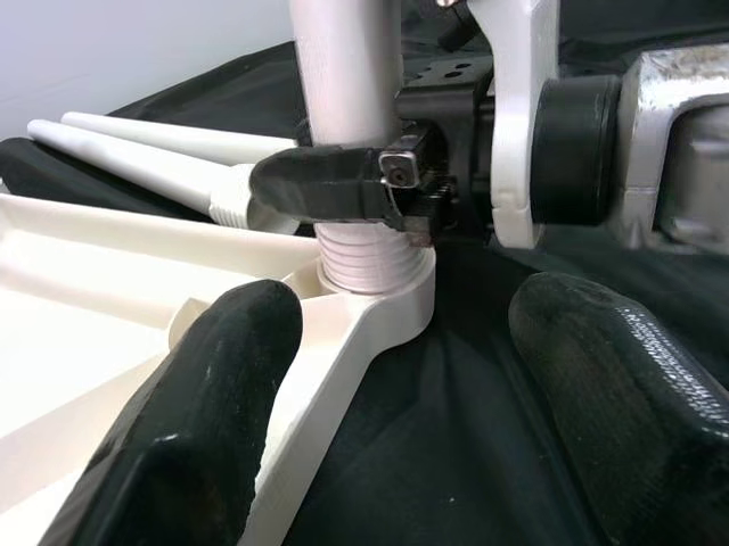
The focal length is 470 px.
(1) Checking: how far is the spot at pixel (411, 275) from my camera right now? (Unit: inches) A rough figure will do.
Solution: 8in or so.
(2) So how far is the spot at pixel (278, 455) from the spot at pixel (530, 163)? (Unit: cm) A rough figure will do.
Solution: That's roughly 11cm.
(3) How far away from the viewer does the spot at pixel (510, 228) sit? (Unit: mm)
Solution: It's about 135mm away.
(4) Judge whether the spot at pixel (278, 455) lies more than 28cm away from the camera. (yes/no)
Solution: No.
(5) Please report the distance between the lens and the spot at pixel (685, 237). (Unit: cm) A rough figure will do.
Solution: About 12cm.
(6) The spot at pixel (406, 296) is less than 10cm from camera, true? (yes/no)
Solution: No.
